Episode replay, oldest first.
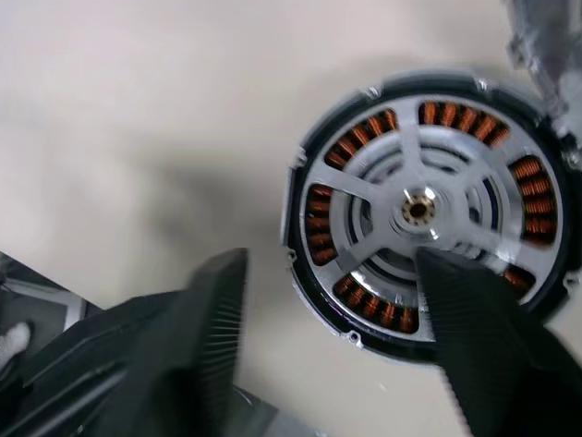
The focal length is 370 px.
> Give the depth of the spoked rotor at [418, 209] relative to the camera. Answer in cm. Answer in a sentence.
The spoked rotor at [418, 209] appears at a camera distance of 11.1 cm.
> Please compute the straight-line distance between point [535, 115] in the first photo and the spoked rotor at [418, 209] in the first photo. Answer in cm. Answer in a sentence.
Point [535, 115] in the first photo and the spoked rotor at [418, 209] in the first photo are 4.1 cm apart.
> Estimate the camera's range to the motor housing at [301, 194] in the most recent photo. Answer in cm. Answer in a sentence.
Measured from the camera, the motor housing at [301, 194] in the most recent photo is 12.3 cm away.
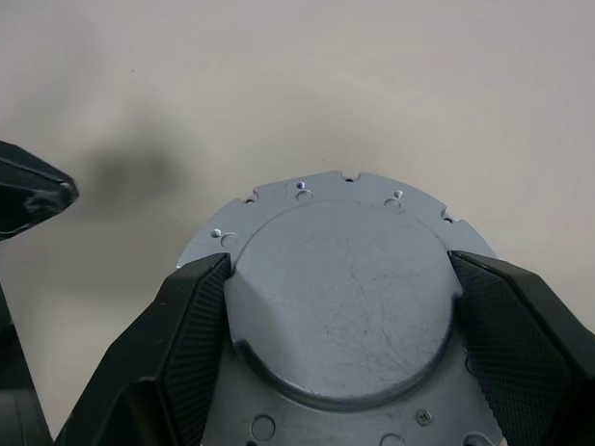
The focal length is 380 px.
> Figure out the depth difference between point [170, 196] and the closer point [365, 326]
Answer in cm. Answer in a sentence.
The extra depth of point [170, 196] over point [365, 326] is 8.4 cm.
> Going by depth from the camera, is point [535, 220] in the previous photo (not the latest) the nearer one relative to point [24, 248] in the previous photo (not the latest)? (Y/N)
Y
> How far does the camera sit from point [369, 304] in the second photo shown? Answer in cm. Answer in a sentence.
From where the picture was taken, point [369, 304] in the second photo shown is about 8.8 cm away.
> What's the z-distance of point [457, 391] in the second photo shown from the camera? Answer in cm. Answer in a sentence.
Relative to the camera, point [457, 391] in the second photo shown sits at a depth of 8.0 cm.
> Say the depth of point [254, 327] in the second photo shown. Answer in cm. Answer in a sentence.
The estimated depth of point [254, 327] in the second photo shown from the camera is 8.5 cm.
